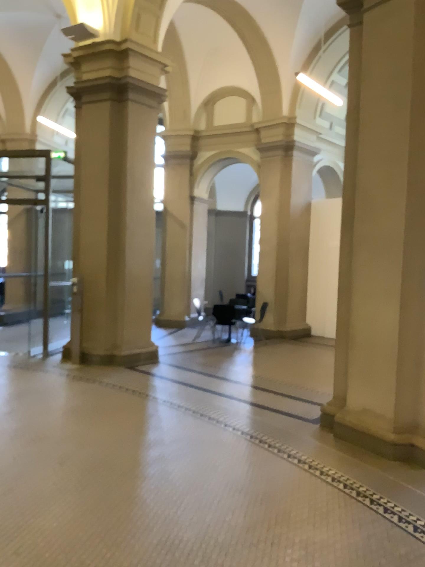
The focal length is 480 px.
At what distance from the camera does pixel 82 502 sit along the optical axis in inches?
123

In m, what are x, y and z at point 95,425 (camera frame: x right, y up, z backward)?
(-1.10, -1.40, -4.52)

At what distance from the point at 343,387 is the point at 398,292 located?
1124 mm

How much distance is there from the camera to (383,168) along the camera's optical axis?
4.12 meters

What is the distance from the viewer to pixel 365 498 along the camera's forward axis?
331 centimetres

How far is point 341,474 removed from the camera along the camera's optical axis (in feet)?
12.0

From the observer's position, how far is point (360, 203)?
14.2ft

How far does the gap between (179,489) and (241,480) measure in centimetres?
47

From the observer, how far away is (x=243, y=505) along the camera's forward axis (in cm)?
316

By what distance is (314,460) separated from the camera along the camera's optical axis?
3.90 metres

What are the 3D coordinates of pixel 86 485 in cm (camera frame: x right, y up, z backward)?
(-88, -146, -335)

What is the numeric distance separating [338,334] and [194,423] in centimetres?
164

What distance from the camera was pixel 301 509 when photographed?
313cm

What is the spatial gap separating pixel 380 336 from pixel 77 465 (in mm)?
2685

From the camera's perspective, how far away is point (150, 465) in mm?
3703

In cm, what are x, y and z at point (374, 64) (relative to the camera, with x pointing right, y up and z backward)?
(143, 188, -422)
